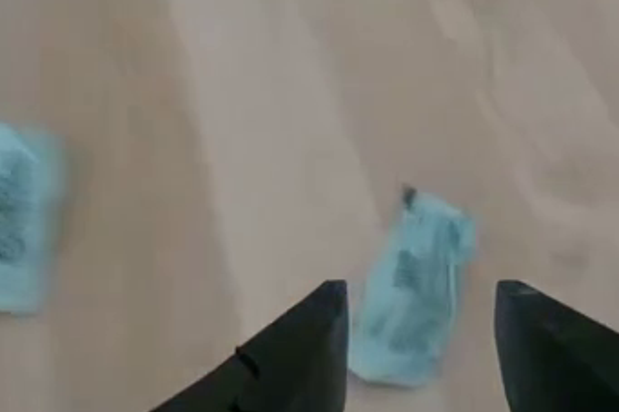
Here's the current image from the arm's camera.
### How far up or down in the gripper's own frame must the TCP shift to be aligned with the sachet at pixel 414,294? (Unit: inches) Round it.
1 in down

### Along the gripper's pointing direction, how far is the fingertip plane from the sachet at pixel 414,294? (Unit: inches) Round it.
Around 2 in

